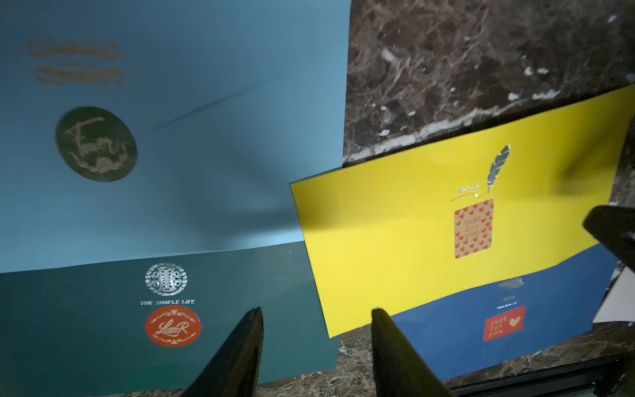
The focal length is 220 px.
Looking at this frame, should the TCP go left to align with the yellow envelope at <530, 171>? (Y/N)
N
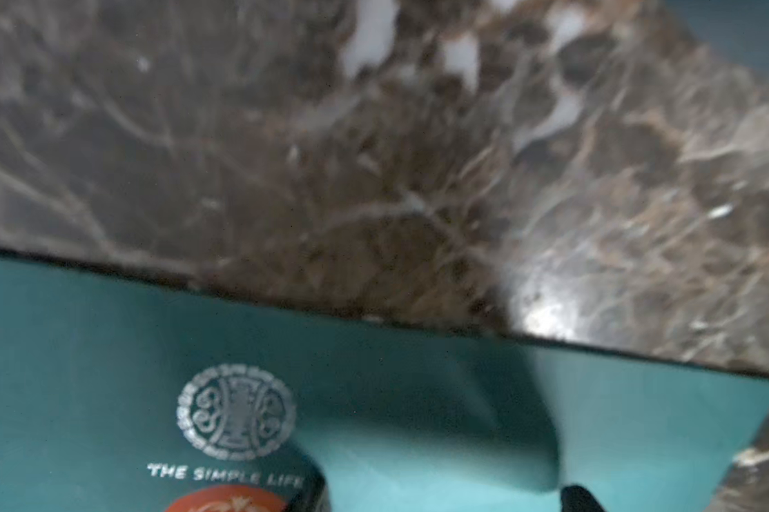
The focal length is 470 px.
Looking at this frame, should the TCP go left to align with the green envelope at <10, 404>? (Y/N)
Y
